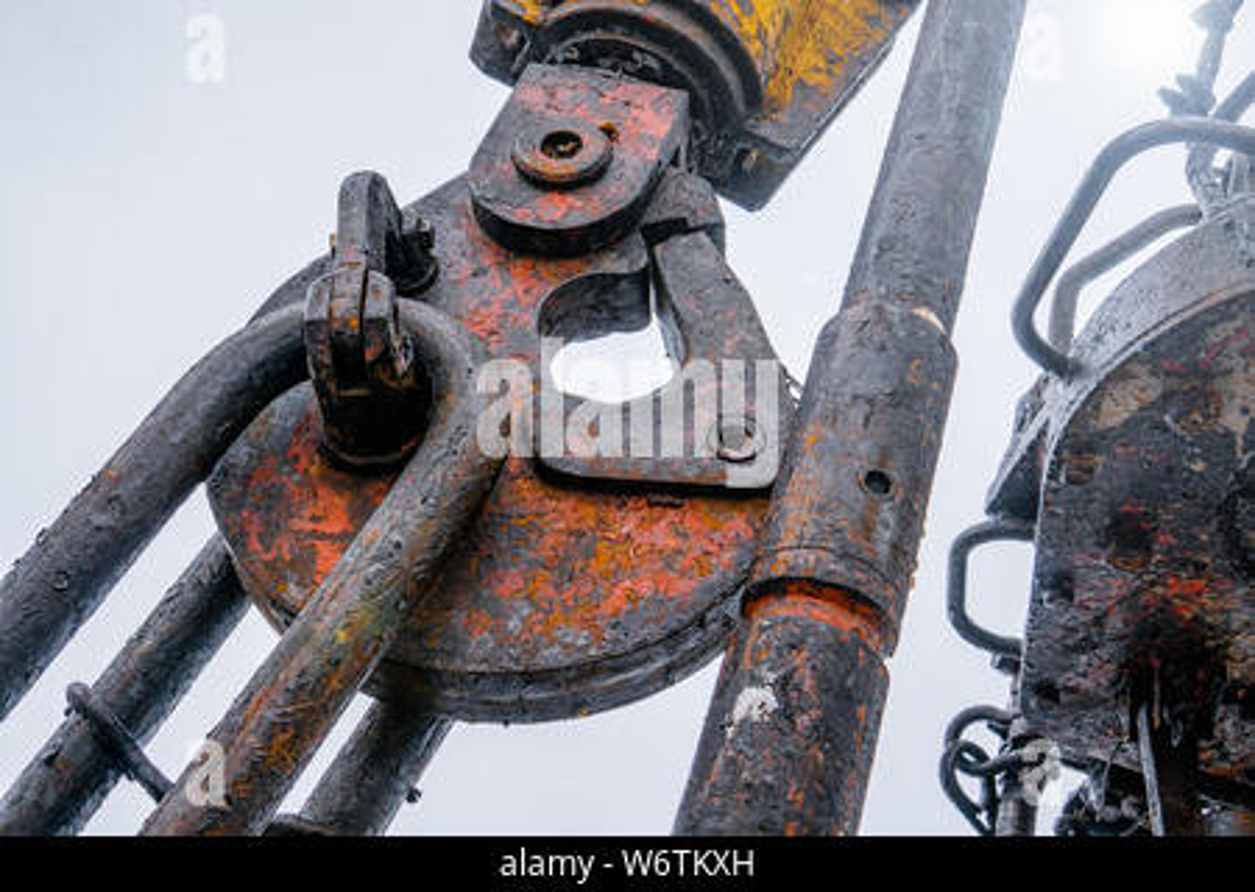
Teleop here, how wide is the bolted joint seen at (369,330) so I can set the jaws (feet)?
0.3 ft.
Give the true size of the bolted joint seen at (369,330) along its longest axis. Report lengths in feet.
0.9 ft.
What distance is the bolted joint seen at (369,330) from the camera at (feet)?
5.8 ft.
